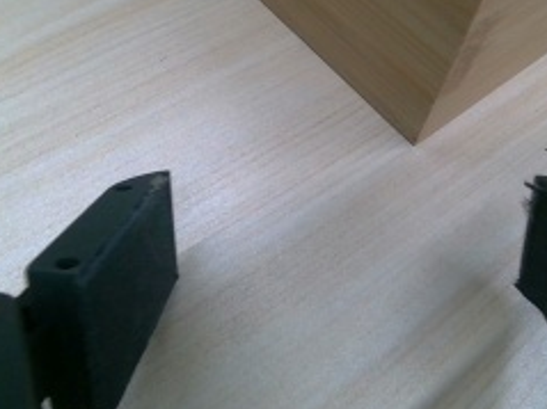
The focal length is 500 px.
closer one? the spot at pixel (316,311) / the spot at pixel (108,3)
the spot at pixel (316,311)
The spot at pixel (280,309) from the spot at pixel (509,138), distance?
0.075 m
What is the distance between the camera and the spot at pixel (300,204)?
0.116 m
